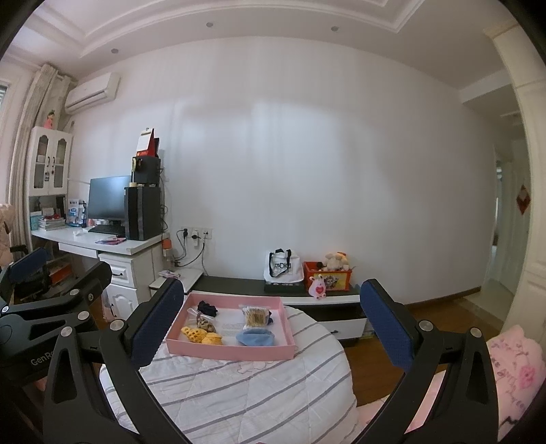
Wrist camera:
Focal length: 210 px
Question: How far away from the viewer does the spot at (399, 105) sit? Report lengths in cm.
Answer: That's 153.1 centimetres.

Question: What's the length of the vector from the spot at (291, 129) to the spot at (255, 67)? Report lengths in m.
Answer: That's roughly 0.705 metres.

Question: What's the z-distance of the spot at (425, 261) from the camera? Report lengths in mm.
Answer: Depth: 1660 millimetres.

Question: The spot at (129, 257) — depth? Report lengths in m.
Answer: Roughly 1.053 metres.

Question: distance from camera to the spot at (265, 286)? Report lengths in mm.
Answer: The camera is 1450 millimetres from the spot at (265, 286).

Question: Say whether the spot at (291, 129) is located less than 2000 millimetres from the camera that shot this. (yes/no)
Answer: yes

